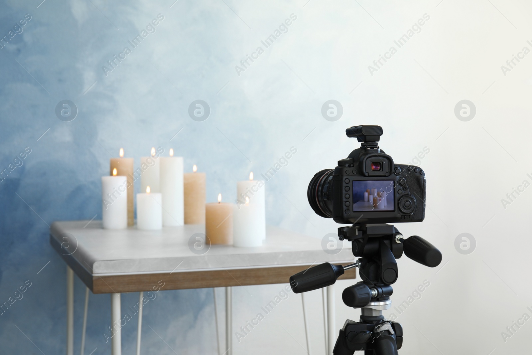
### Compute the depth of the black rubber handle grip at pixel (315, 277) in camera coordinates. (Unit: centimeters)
Around 117.4 cm.

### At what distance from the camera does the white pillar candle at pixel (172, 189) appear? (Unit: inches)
Around 76.0 in.

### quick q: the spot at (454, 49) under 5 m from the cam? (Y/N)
Y.

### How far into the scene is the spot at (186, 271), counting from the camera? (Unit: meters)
Around 1.430 m.

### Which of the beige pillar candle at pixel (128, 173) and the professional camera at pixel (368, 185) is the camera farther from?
The beige pillar candle.

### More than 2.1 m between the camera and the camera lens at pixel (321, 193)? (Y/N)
N.

